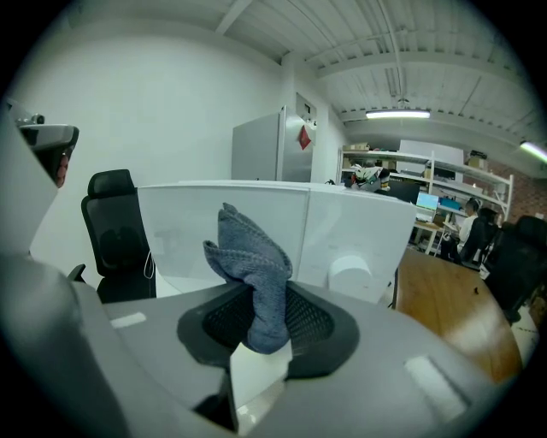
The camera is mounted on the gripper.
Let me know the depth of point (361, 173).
Approximately 1.06 m.
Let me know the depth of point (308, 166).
Approximately 1.06 m.
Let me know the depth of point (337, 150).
Approximately 2.61 m.
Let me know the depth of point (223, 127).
Approximately 1.02 m.
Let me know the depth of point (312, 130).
Approximately 1.50 m.
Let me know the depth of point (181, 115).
Approximately 0.75 m.
